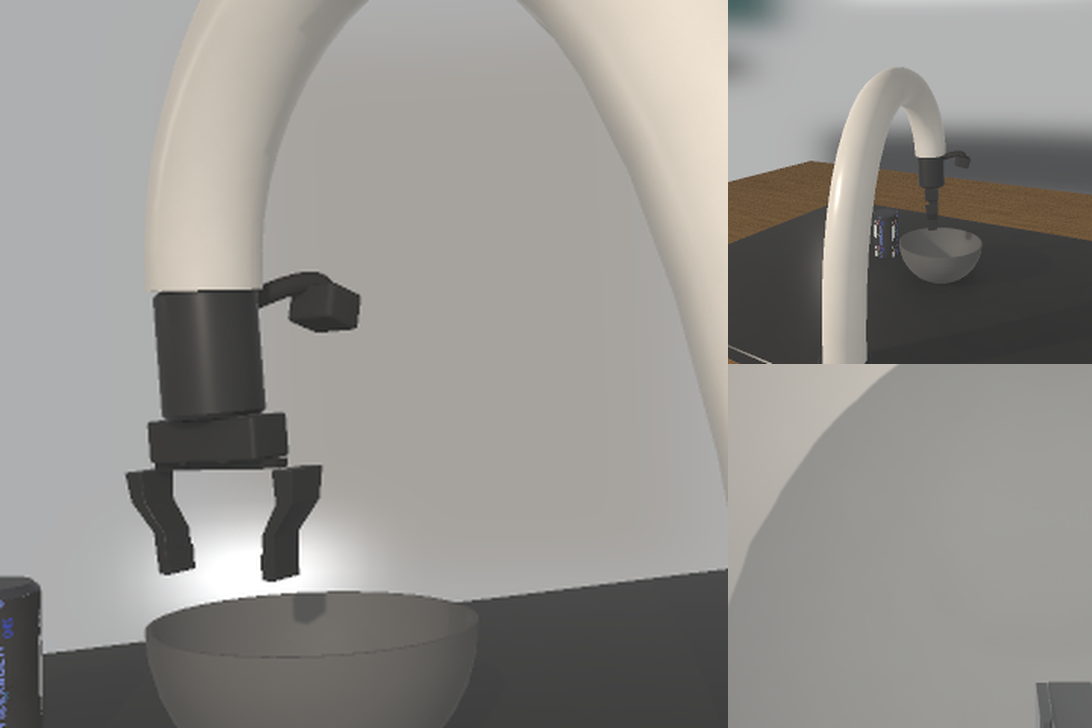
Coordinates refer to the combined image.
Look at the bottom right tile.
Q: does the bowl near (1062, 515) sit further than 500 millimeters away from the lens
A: nope
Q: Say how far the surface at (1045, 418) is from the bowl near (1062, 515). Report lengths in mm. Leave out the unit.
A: 29
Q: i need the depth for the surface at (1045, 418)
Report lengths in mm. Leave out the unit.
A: 257
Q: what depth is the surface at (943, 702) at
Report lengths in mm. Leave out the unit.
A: 266
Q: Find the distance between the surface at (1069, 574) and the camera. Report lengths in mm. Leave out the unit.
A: 265
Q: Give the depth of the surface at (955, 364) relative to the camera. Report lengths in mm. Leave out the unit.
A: 251
